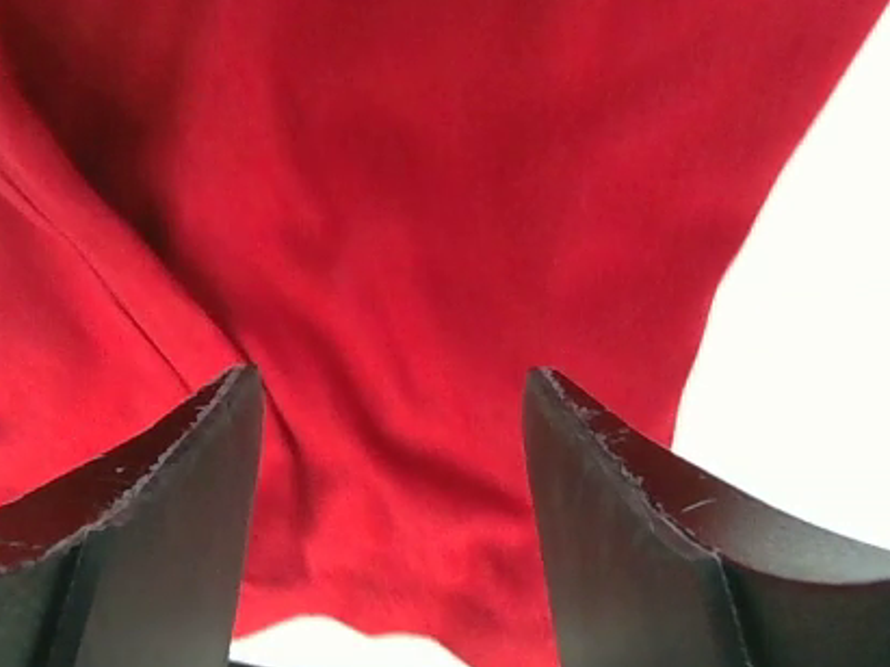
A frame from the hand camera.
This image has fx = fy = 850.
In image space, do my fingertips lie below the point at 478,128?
Yes
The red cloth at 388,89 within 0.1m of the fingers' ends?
Yes
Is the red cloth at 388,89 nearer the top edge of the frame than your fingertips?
Yes
